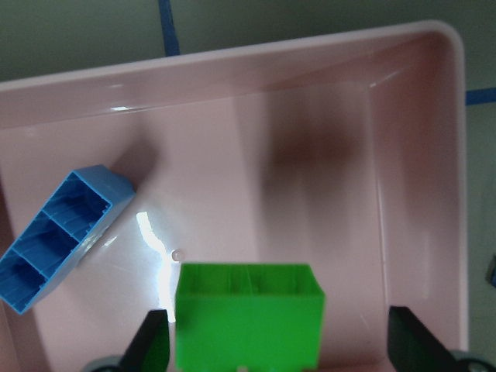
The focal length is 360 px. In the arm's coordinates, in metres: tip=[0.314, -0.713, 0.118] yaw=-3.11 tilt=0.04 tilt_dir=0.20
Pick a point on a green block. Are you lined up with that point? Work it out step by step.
Green block: at (249, 313)
Where the gripper would land: (277, 318)
Error right in the picture ≈ -0.011 m
Error up in the picture ≈ 0.009 m
Picture right, in the arm's axes = (cos(yaw), sin(yaw)) = (cos(-3.11), sin(-3.11)) = (-1.000, -0.032)
Picture up, in the arm's axes = (-sin(yaw), cos(yaw)) = (0.032, -1.000)
Move = error right × picture right + error up × picture up = -0.011 × (-1.000, -0.032) + 0.009 × (0.032, -1.000) = (0.011, -0.009) m
Goal = tip + move = (0.314, -0.713) + (0.011, -0.009) = (0.325, -0.722) m
Distance to move = √(0.011² + (-0.009)²) = 0.014 m
Lined up (within 0.02 m)? 0.014 < 0.02, so yes
